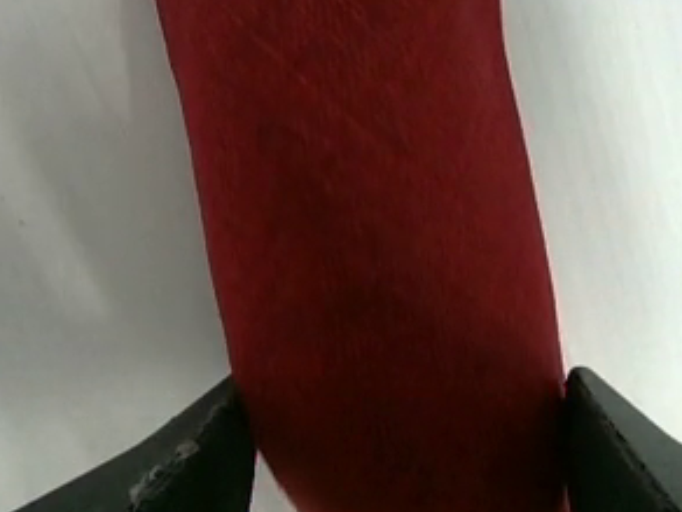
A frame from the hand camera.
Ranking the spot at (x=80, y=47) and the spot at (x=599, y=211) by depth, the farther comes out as the spot at (x=599, y=211).
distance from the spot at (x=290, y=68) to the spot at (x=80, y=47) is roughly 3 cm
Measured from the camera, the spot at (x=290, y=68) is 13 cm away.
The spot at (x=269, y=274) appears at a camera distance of 13 cm.
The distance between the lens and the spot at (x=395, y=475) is 13 cm.
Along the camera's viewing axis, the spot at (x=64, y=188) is 14 cm out.
